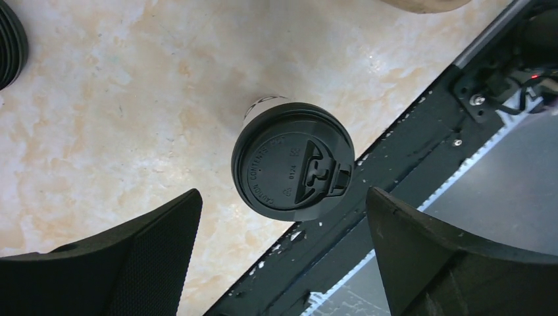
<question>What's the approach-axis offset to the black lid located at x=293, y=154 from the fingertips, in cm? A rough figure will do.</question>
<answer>around 4 centimetres</answer>
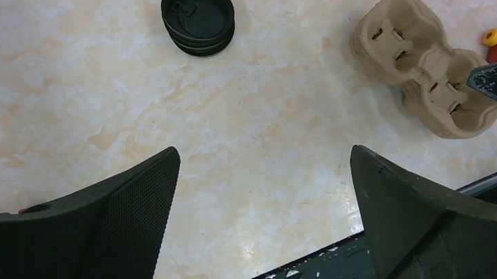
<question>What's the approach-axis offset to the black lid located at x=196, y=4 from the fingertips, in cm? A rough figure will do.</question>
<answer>around 28 centimetres</answer>
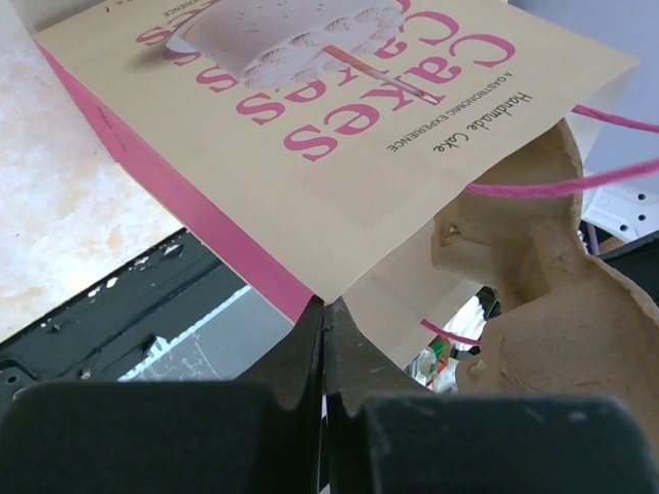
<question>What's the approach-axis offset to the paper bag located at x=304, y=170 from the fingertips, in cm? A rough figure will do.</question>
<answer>around 5 centimetres</answer>
